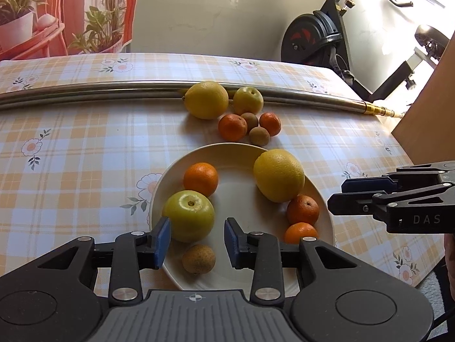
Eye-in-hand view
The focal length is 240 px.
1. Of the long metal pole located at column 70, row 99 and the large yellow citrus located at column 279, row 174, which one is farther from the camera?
the long metal pole
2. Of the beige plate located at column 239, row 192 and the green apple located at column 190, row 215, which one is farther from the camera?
the beige plate
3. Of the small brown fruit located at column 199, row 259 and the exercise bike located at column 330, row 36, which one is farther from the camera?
the exercise bike
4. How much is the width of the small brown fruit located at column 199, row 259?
around 0.030 m
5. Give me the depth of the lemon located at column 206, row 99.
around 0.316 m
